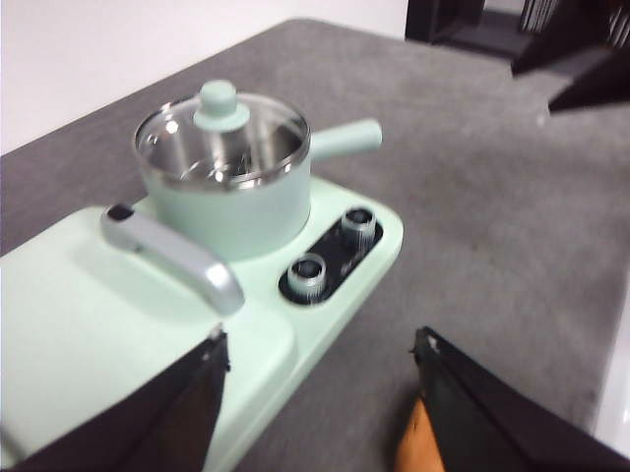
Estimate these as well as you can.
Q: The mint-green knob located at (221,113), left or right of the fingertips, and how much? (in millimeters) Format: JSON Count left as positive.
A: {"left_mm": 87}
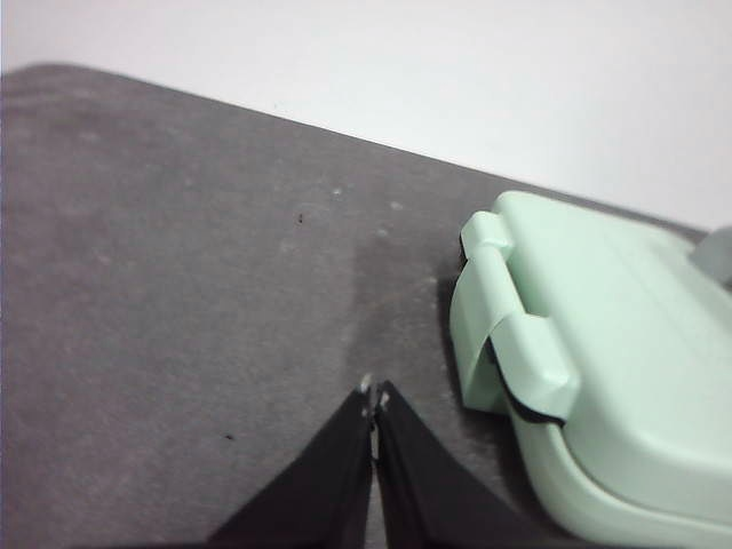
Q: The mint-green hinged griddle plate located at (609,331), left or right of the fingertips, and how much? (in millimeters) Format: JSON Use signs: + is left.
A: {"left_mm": -112}
